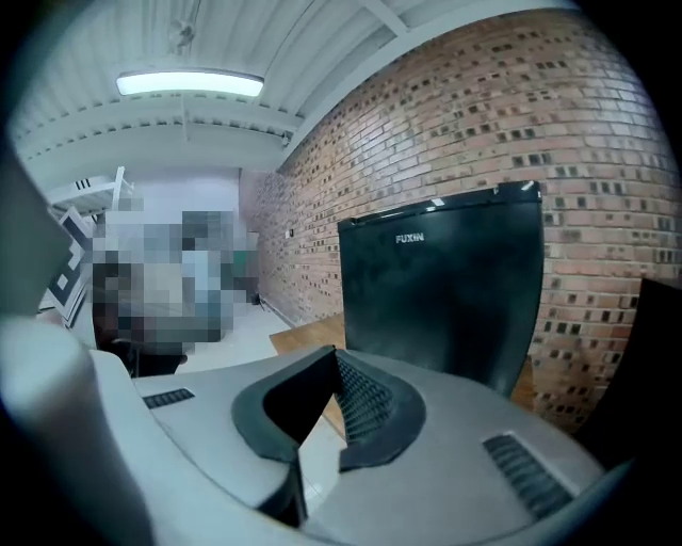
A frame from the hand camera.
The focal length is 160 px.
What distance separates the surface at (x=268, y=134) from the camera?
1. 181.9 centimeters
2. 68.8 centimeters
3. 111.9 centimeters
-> 1. 181.9 centimeters
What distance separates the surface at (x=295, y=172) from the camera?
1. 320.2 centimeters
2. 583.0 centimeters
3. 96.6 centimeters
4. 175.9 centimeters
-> 4. 175.9 centimeters
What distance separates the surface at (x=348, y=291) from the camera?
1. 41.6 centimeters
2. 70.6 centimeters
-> 1. 41.6 centimeters
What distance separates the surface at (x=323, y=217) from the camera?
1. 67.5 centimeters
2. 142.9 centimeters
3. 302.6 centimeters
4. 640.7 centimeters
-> 2. 142.9 centimeters
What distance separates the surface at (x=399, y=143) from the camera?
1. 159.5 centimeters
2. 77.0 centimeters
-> 2. 77.0 centimeters
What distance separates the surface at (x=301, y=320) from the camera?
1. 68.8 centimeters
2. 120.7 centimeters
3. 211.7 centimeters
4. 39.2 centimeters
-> 3. 211.7 centimeters
